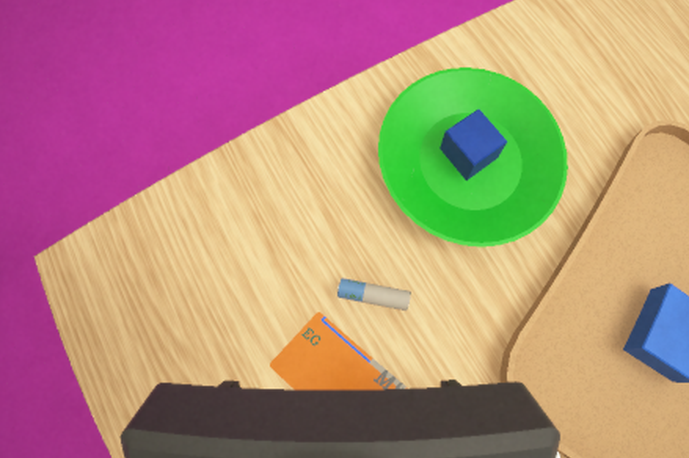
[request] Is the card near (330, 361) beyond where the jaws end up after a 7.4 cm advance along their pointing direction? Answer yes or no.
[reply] yes
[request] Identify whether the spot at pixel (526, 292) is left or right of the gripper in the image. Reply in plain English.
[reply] Relative to my fingers, the spot at pixel (526, 292) is on my right.
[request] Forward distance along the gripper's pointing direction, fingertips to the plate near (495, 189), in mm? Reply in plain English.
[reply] The remaining forward travel before the fingers are even with the plate near (495, 189) is 220 mm.
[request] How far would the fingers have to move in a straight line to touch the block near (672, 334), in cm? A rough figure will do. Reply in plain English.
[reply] The block near (672, 334) is located 28 cm from the end effector's fingertips.
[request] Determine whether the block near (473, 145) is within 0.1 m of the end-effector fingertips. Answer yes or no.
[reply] no
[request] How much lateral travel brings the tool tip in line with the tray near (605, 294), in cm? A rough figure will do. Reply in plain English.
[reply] Seen from the wrist camera, the tray near (605, 294) is offset from the fingertips by 20 cm right.
